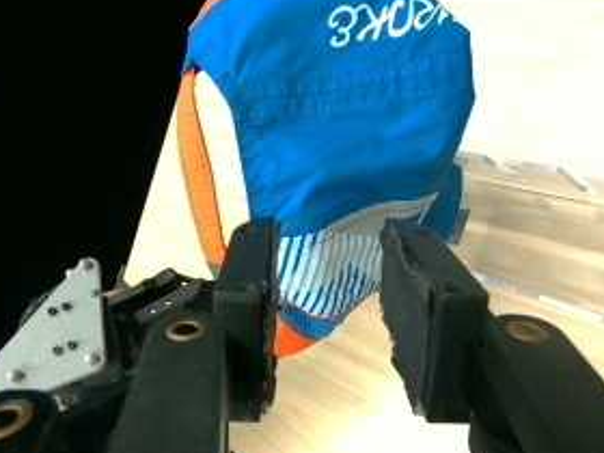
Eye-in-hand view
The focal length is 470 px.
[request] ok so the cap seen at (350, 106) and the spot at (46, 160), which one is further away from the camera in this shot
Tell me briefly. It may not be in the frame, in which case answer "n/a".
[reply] The spot at (46, 160) is the farther one.
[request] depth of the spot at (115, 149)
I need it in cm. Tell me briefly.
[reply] 109.9 cm, roughly.
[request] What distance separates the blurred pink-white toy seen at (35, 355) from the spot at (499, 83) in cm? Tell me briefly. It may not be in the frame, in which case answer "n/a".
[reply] n/a
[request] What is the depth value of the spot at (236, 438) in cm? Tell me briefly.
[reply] 42.7 cm.
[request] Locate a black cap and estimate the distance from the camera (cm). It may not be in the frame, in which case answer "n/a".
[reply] n/a
